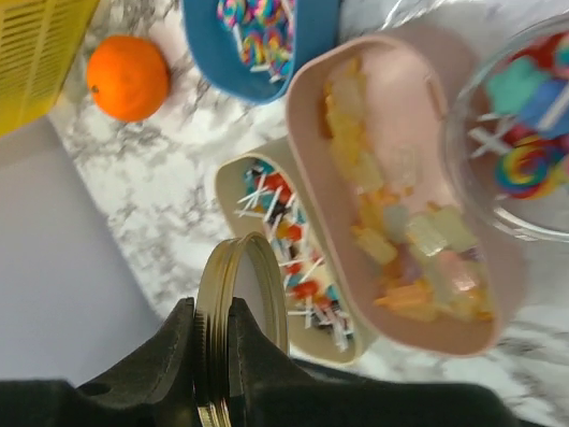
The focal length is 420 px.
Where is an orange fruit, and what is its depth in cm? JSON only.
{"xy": [127, 74], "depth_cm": 36.7}
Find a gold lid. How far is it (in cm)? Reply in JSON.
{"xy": [218, 284], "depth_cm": 14.1}
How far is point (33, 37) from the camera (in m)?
0.421
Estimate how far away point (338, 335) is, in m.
0.367
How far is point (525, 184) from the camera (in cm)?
17.4
